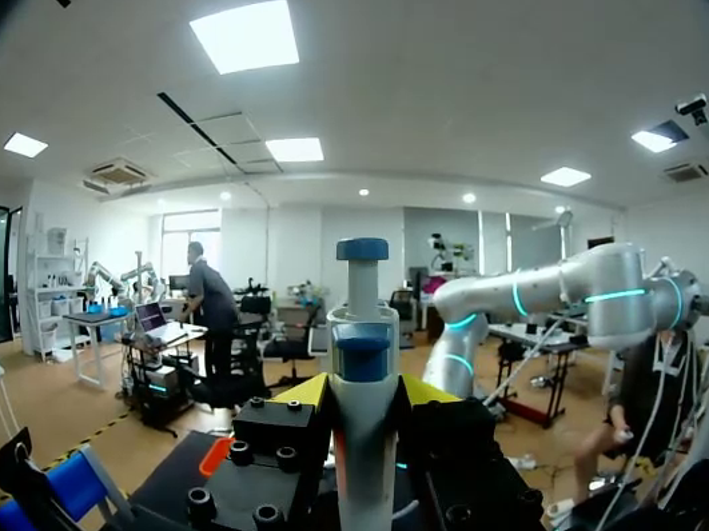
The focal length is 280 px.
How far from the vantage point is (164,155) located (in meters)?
2.677

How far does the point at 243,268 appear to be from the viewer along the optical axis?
5143 millimetres

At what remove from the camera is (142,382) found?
1.634 meters

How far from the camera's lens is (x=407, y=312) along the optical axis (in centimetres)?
478.5

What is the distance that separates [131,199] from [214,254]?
2.049 m

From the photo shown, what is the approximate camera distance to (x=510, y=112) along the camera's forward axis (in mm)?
1988

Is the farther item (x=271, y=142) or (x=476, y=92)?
(x=271, y=142)

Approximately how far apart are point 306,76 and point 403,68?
705 mm

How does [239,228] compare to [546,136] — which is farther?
[239,228]

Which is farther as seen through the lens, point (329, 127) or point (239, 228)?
point (239, 228)

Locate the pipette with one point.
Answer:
[362,335]

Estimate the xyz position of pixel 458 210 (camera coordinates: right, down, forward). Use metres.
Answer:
(2.143, -1.151, 5.513)

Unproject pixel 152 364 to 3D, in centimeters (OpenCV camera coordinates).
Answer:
(-199.0, 96.3, 214.6)

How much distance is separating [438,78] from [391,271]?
12.925ft

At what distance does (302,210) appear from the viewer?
17.199 feet

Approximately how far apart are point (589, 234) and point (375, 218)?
5.050 m

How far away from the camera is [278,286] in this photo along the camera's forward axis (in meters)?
5.129

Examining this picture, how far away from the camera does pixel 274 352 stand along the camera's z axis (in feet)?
7.927
